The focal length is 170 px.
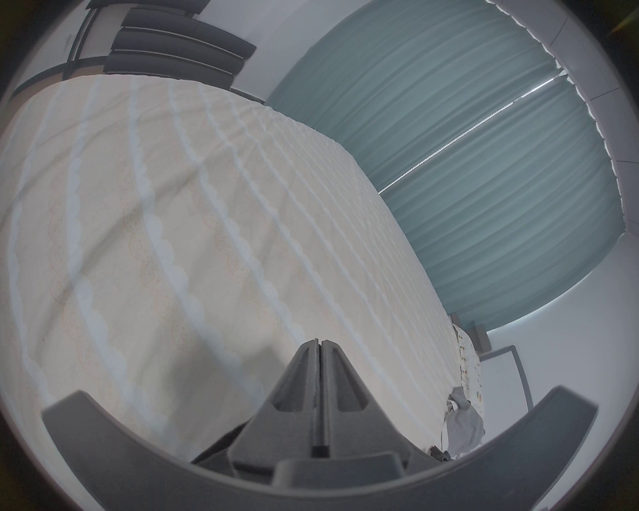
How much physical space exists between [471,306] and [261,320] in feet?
6.187

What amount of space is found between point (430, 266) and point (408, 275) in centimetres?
93.9

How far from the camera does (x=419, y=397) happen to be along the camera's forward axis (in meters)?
0.305

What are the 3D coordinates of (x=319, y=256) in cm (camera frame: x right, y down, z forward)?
(0.2, 0.1, 27.9)

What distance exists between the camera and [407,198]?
1270 millimetres

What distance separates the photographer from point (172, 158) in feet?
0.518

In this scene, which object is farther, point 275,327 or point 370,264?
point 370,264

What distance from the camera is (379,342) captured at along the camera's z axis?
0.289 m

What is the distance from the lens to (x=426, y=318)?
575 millimetres

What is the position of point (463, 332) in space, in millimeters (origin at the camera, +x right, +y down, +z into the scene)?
(1104, 585, 1009)

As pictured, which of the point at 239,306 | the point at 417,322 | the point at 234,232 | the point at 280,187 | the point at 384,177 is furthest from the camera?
the point at 384,177

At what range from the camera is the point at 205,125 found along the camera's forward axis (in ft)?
0.729

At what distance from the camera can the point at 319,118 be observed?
138.7cm

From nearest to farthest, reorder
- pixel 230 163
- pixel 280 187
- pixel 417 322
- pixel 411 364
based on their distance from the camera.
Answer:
pixel 230 163 < pixel 280 187 < pixel 411 364 < pixel 417 322

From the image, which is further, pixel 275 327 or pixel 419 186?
pixel 419 186

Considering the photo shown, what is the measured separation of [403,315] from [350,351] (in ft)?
0.892

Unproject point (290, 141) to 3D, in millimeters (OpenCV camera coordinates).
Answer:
(-80, -325, 435)

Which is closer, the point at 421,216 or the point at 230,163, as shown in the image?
the point at 230,163

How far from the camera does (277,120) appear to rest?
1.482 feet

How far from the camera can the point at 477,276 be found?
1.156 meters

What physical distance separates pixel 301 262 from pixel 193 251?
138 mm

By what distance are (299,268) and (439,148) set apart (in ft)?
4.870

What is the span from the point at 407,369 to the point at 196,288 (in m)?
0.426
